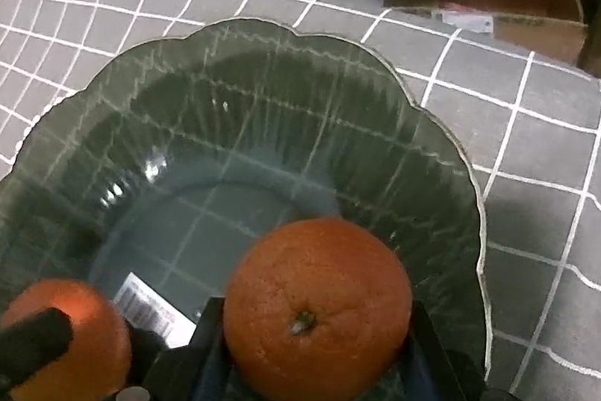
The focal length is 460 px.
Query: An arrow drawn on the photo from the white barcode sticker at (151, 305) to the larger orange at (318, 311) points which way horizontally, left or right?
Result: right
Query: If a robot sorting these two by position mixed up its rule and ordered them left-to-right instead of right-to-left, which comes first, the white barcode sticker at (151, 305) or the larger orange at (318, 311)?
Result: the white barcode sticker
